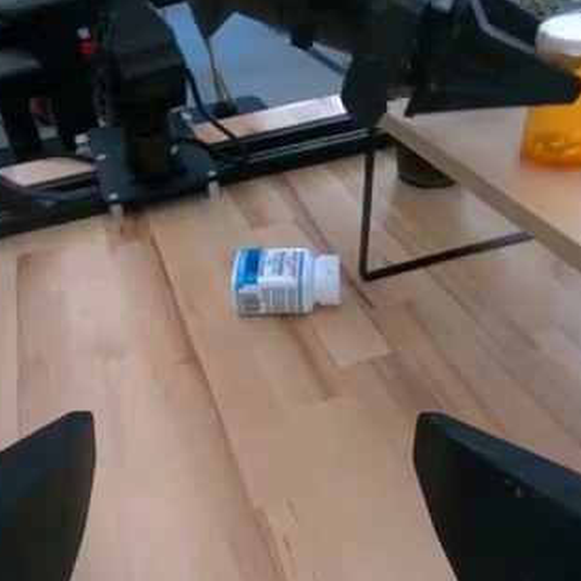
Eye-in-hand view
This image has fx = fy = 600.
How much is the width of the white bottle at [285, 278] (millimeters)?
52 millimeters
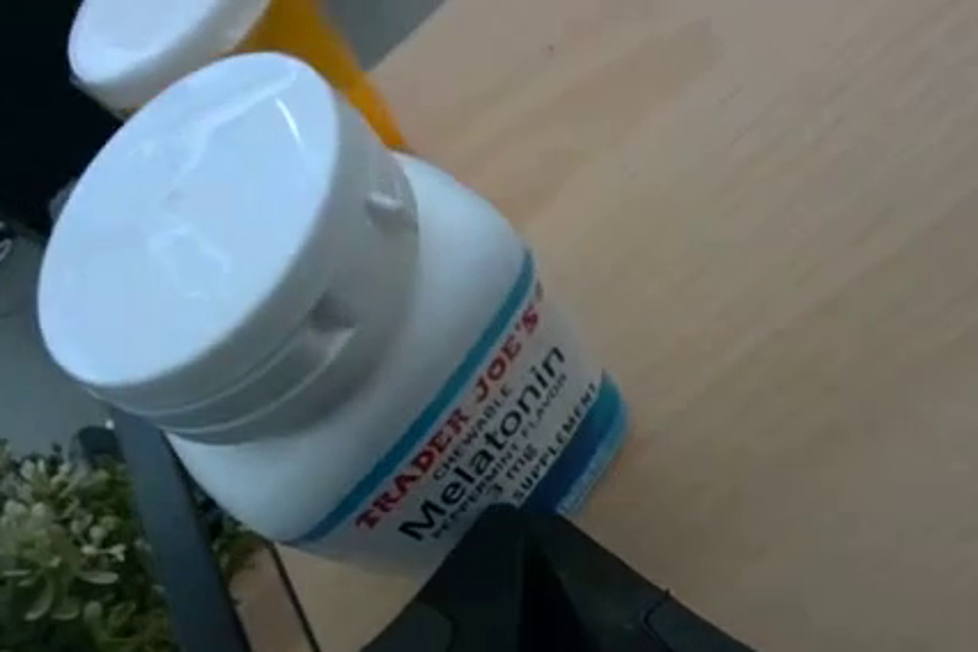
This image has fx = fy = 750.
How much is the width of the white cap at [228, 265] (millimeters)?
35 millimeters
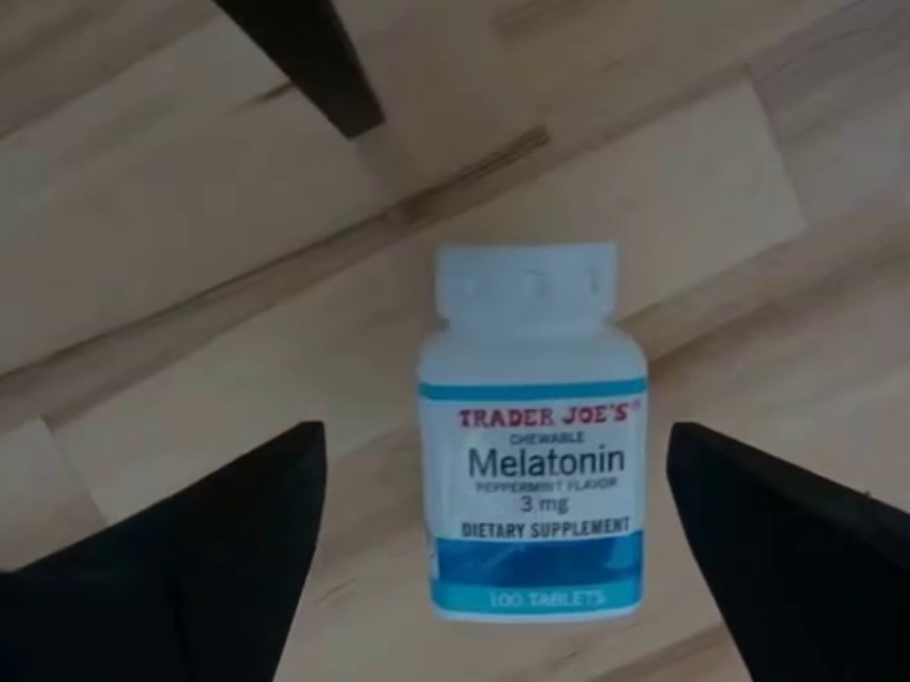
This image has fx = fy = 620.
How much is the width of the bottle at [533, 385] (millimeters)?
46 millimeters
